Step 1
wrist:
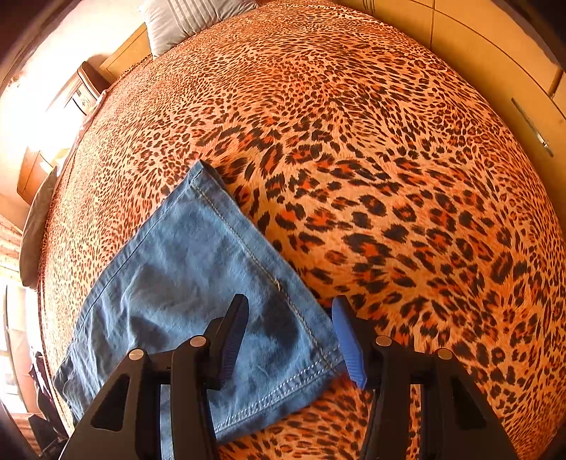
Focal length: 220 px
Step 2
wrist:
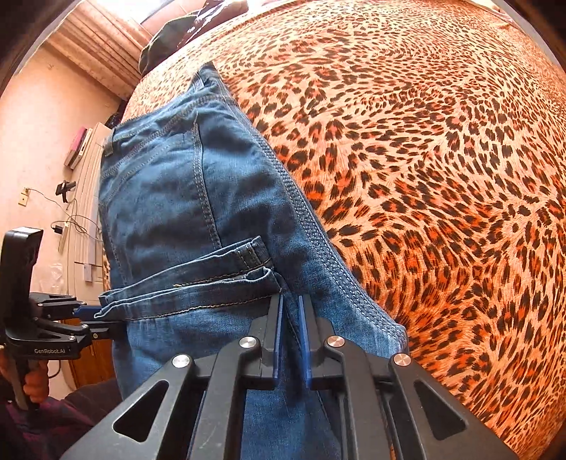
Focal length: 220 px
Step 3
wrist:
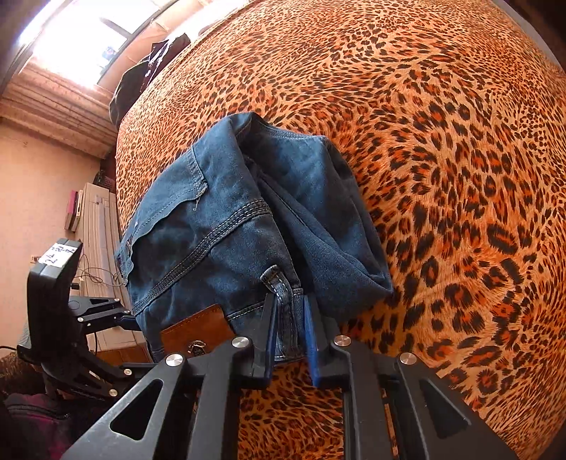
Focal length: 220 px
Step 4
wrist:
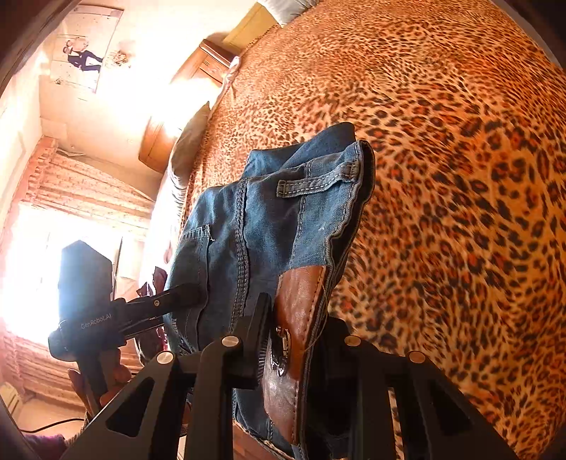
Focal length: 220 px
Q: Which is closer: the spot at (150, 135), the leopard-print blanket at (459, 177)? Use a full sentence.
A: In this photo, of the spot at (150, 135) and the leopard-print blanket at (459, 177), the one closer to the camera is the leopard-print blanket at (459, 177).
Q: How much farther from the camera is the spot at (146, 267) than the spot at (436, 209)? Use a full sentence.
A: Relative to the spot at (436, 209), the spot at (146, 267) is further back by 66.6 in.
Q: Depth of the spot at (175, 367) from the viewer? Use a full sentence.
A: Along the camera's viewing axis, the spot at (175, 367) is 2.4 in out.
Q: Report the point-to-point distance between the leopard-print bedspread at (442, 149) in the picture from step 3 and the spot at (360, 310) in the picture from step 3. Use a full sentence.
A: In the real scene, the leopard-print bedspread at (442, 149) in the picture from step 3 and the spot at (360, 310) in the picture from step 3 are separated by 5.7 in, point to point.
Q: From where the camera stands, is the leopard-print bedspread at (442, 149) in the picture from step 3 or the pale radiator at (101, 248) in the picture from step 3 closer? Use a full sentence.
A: Between the leopard-print bedspread at (442, 149) in the picture from step 3 and the pale radiator at (101, 248) in the picture from step 3, the one that comes first in depth is the leopard-print bedspread.
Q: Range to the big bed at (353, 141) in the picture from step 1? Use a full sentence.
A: The distance between the camera and the big bed at (353, 141) in the picture from step 1 comes out to 6.5 in.
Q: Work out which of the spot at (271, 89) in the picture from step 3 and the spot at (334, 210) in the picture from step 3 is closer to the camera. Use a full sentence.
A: The spot at (271, 89) in the picture from step 3 and the spot at (334, 210) in the picture from step 3 differ in depth, and the closer of them is the spot at (334, 210) in the picture from step 3.
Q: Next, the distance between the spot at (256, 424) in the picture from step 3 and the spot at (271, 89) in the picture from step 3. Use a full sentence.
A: The Euclidean distance from the spot at (256, 424) in the picture from step 3 to the spot at (271, 89) in the picture from step 3 measures 14.5 in.
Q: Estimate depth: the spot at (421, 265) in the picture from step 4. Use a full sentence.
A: From where the picture was taken, the spot at (421, 265) in the picture from step 4 is about 6.4 in away.
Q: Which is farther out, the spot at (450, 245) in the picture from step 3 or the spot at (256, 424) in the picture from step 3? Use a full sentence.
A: Checking the spot at (450, 245) in the picture from step 3 against the spot at (256, 424) in the picture from step 3, the farther from the camera turns out to be the spot at (256, 424) in the picture from step 3.
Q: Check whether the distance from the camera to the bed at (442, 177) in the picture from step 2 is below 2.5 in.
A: no
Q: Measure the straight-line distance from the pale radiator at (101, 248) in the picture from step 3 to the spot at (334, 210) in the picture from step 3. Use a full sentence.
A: The distance separating the pale radiator at (101, 248) in the picture from step 3 and the spot at (334, 210) in the picture from step 3 is roughly 72.1 in.
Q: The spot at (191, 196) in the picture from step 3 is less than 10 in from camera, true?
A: yes
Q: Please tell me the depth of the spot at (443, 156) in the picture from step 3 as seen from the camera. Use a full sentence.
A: Looking through the camera, the spot at (443, 156) in the picture from step 3 is about 5.2 in away.
